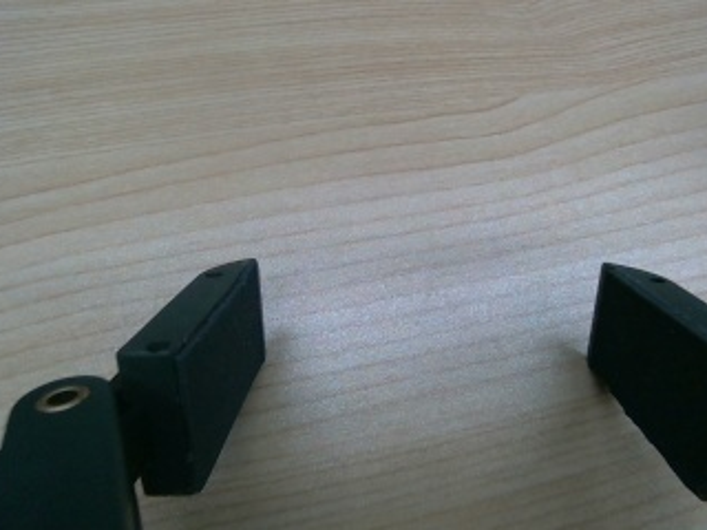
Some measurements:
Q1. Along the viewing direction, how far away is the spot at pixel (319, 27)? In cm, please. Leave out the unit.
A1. 16.0

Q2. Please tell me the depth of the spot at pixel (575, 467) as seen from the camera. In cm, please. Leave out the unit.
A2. 9.5

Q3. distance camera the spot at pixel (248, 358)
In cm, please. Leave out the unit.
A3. 8.5

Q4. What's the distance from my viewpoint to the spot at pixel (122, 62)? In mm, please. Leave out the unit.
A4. 154

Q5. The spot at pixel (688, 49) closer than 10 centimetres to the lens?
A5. Nope

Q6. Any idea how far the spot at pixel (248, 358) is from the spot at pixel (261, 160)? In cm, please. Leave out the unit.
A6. 6.7

